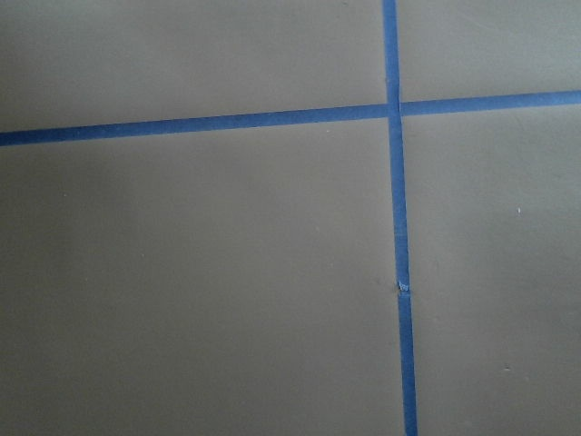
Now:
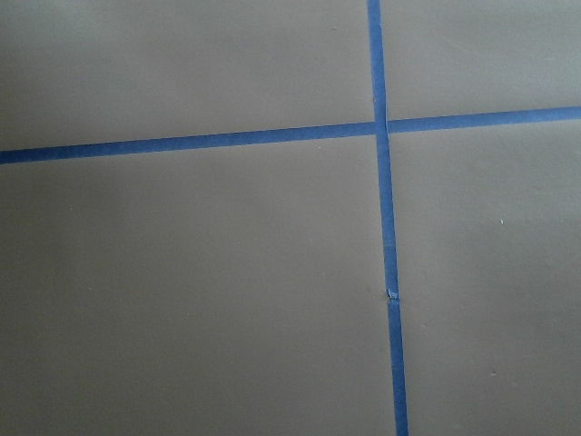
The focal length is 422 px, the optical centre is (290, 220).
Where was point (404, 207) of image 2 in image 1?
[417, 195]
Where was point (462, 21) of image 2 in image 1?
out of view
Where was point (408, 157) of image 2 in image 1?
[421, 142]
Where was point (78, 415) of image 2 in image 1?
[75, 409]
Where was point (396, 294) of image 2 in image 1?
[407, 286]
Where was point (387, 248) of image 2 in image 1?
[398, 238]
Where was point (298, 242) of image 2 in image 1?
[304, 231]
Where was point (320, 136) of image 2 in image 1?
[328, 119]
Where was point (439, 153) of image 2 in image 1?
[455, 138]
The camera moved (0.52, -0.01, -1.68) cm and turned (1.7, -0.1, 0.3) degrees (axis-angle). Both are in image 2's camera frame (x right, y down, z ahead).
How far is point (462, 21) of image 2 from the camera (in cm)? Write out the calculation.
Match in image 1: out of view, so can't triangulate
Depth by eye ≈ 32.9 cm
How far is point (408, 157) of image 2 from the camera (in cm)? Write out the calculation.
Match in image 1: (421, 142)
Lens distortion: small
Without the rotation = (421, 142) rotated by (-1.7, 0.1, -0.3) degrees = (421, 154)
Parallax in x = 421 - 408 = 13 px
Pixels from centre = 421 - 290 = 131 px
Depth = (focal length · move right - pixels from centre · move ahead) / parallax = (422 · 0.52 - 131 · (-1.68)) / 13 = (219.44 - (-220.08)) / 13 = 439.52 / 13 = 33.8 cm
